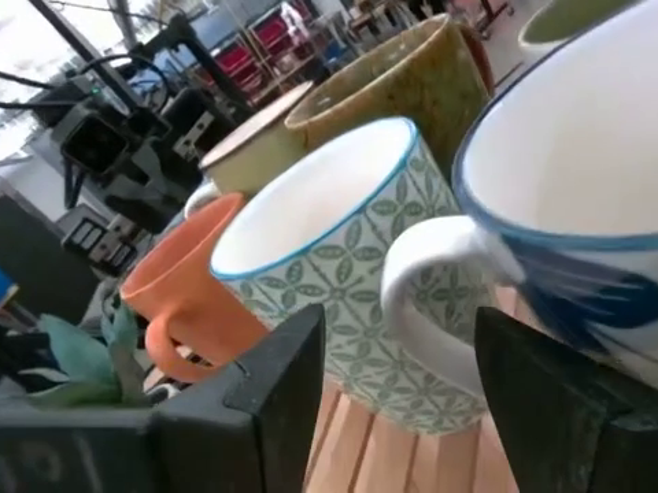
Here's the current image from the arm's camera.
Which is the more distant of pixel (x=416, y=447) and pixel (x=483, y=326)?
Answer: pixel (x=416, y=447)
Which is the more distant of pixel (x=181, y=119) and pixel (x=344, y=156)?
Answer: pixel (x=181, y=119)
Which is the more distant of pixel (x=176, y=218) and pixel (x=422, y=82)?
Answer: pixel (x=176, y=218)
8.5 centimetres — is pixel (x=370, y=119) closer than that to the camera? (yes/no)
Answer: No.
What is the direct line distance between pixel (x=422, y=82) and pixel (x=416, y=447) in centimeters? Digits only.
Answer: 16.7
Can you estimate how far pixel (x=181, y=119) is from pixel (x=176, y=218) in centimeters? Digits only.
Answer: 9.7
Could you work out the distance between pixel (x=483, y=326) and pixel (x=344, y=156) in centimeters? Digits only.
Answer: 10.5
